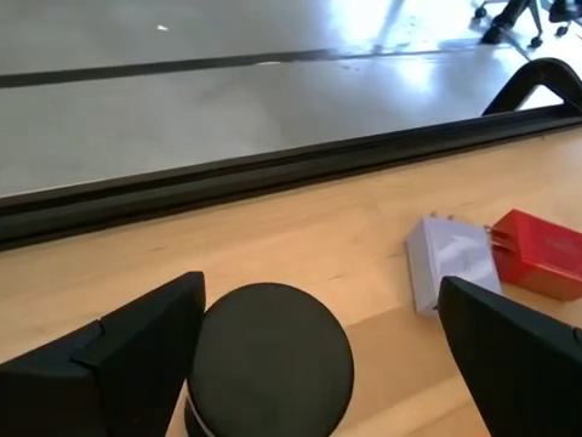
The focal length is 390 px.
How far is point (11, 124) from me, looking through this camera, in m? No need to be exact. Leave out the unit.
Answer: 1.3
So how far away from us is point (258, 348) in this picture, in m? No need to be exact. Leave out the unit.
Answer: 0.1
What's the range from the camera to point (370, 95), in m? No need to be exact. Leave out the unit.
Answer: 1.8
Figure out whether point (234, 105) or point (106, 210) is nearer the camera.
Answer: point (106, 210)
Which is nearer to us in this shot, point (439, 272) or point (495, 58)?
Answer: point (439, 272)
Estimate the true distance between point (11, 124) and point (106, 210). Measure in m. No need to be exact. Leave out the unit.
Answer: 1.4
